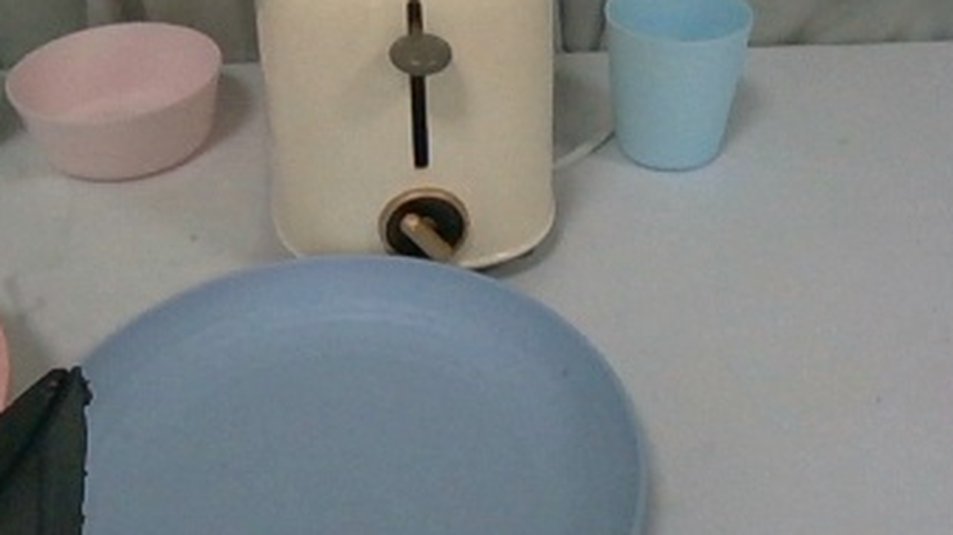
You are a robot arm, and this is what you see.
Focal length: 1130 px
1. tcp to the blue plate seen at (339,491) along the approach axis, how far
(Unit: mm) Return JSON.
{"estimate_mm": 219}
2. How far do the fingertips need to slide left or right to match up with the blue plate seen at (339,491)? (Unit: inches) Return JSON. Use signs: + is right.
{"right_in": -1.4}
